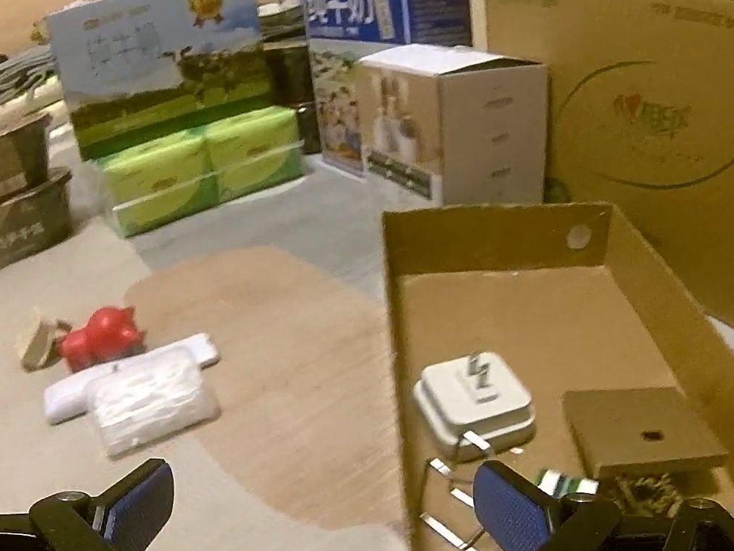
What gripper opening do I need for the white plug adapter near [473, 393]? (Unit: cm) 6.3 cm
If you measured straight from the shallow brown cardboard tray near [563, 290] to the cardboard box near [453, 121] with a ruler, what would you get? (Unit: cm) I get 16.8 cm.
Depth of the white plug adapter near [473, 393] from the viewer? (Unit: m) I'd estimate 0.310 m.
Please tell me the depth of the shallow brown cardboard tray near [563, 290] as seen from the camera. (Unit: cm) Depth: 43.3 cm.
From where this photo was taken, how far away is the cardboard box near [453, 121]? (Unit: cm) 40.8 cm.
